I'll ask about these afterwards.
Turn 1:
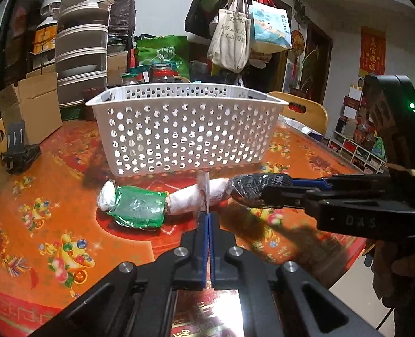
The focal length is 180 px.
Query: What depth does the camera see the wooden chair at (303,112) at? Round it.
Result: 77 cm
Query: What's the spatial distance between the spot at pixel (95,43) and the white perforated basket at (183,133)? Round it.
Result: 63 cm
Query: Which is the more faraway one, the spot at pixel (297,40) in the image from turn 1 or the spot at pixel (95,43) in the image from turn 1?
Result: the spot at pixel (297,40) in the image from turn 1
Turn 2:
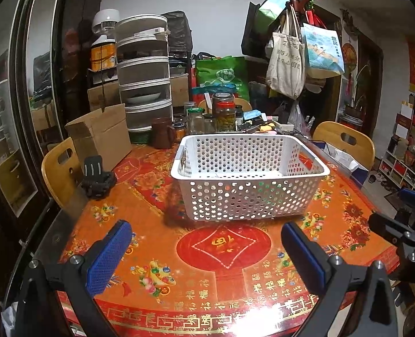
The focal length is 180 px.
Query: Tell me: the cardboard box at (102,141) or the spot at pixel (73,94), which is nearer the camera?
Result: the cardboard box at (102,141)
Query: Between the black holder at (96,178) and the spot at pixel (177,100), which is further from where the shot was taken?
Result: the spot at pixel (177,100)
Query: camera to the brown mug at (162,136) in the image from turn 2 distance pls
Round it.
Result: 67 cm
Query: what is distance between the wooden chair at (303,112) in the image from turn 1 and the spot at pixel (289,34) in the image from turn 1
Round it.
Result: 53 cm
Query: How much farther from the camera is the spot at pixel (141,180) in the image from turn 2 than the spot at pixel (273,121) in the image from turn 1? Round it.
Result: 24 cm
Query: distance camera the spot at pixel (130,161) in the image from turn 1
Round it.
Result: 23 cm
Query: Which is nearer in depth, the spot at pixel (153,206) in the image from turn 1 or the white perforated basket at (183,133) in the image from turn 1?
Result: the spot at pixel (153,206) in the image from turn 1
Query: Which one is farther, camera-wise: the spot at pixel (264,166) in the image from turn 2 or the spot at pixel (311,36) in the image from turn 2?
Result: the spot at pixel (311,36) in the image from turn 2
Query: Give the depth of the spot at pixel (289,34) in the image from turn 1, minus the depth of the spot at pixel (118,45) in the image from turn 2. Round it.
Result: 21 cm
